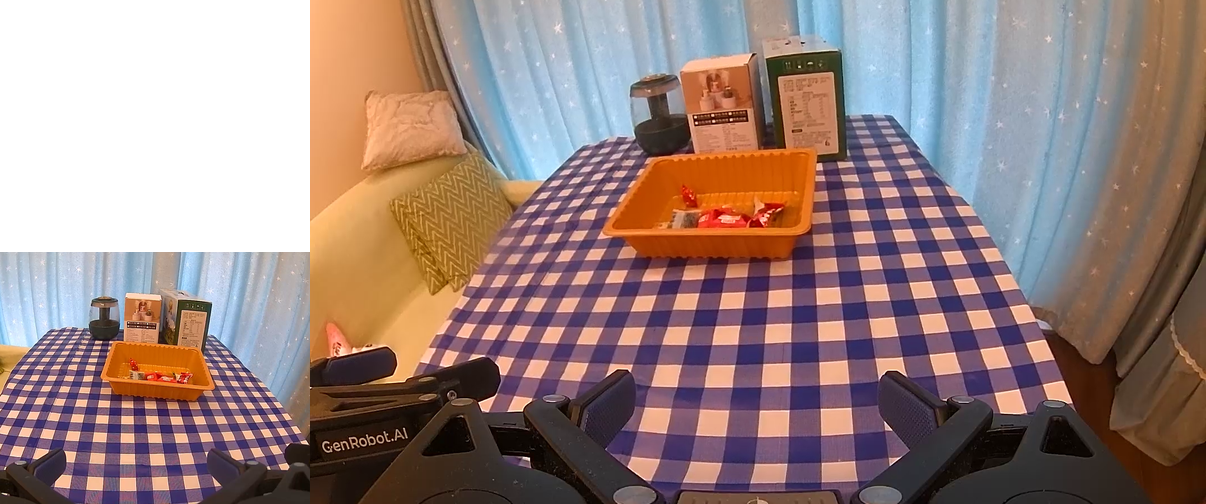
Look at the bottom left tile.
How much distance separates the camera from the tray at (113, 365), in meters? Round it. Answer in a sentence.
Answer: The tray at (113, 365) lies at roughly 0.59 meters from the camera.
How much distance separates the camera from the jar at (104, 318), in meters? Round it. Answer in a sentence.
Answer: The jar at (104, 318) lies at roughly 0.85 meters from the camera.
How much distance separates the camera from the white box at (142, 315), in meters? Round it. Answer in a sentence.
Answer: The white box at (142, 315) lies at roughly 0.79 meters from the camera.
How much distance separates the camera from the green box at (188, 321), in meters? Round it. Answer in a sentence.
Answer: The green box at (188, 321) lies at roughly 0.73 meters from the camera.
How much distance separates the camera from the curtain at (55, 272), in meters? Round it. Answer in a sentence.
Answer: The curtain at (55, 272) lies at roughly 1.02 meters from the camera.
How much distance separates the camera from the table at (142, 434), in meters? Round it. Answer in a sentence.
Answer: The table at (142, 434) lies at roughly 0.44 meters from the camera.
